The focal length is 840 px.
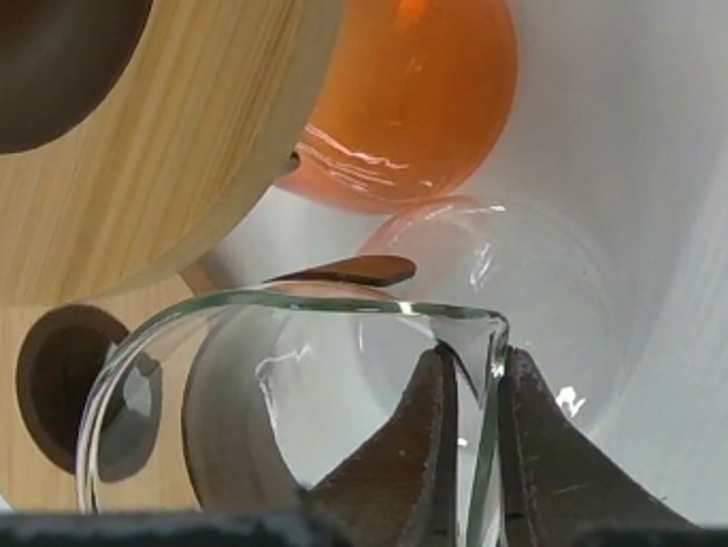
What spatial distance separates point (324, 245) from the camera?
0.930ft

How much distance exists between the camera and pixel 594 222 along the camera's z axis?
0.240m

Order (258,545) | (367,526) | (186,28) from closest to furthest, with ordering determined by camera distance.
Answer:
(258,545), (367,526), (186,28)

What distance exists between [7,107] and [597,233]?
15.9 centimetres

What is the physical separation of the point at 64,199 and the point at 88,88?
0.061 feet

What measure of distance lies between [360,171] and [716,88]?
0.340ft

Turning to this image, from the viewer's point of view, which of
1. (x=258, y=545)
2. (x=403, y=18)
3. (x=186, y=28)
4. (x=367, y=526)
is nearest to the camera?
(x=258, y=545)

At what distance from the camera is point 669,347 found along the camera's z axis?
0.232 meters

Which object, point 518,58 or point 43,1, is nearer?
point 43,1

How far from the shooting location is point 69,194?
142 millimetres

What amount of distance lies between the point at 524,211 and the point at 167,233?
140 mm

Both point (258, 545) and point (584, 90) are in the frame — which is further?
point (584, 90)

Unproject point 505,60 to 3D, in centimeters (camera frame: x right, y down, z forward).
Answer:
(4.2, -6.2, 24.1)

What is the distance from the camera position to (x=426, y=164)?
244 millimetres

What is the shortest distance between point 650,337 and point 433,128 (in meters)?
0.087

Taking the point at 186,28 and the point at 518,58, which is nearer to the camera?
the point at 186,28

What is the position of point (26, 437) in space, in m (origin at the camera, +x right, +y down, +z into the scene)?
(-0.120, 0.059, 0.318)

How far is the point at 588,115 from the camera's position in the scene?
0.238 metres

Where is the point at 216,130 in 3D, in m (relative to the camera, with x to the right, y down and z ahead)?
(-0.021, -0.021, 0.127)

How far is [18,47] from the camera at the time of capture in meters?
0.139

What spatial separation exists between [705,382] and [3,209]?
7.14 inches

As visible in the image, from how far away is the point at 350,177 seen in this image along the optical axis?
0.247 metres

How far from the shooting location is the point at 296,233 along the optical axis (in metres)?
0.288
